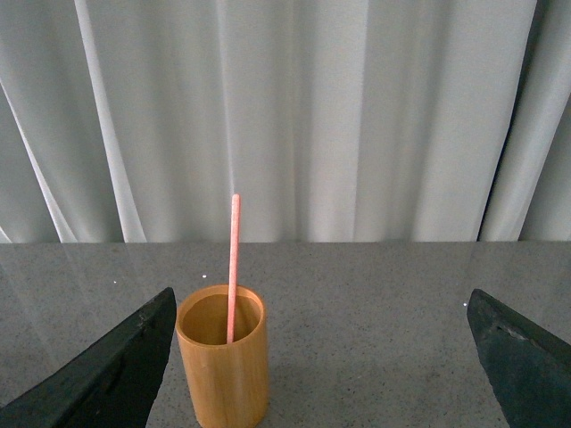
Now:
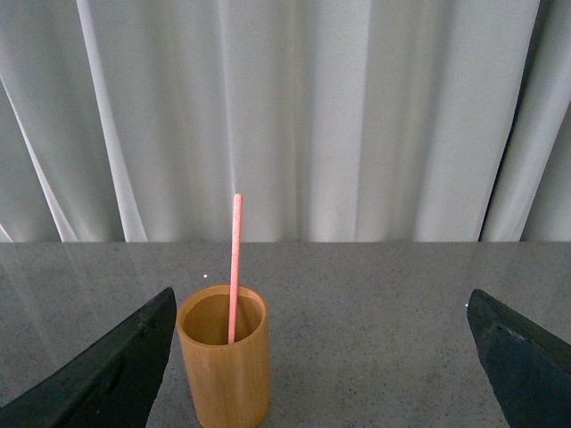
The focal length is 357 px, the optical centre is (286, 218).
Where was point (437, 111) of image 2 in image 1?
[435, 110]
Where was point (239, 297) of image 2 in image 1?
[238, 297]
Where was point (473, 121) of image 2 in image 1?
[471, 121]
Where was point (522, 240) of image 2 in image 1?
[520, 239]
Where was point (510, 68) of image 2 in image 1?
[508, 67]
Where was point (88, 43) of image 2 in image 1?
[87, 44]
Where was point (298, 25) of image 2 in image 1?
[296, 25]
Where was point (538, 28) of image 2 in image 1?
[535, 27]
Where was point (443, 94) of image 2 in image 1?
[441, 93]
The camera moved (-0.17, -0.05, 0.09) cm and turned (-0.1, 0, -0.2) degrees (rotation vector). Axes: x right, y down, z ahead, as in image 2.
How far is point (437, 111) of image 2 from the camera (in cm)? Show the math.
In image 1: (435, 110)
Lens distortion: small
With the camera's turn undone = (435, 110) rotated by (0.1, 0, 0.2) degrees = (435, 110)
Disparity in x = 435 - 437 = -2 px, too small to triangulate
Estimated depth: about 54.2 cm
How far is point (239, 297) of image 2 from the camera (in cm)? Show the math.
In image 1: (238, 297)
Lens distortion: small
With the camera's turn undone = (238, 297) rotated by (0.1, 0, 0.2) degrees = (238, 296)
Disparity in x = 238 - 239 = -1 px, too small to triangulate
Estimated depth: about 34.8 cm
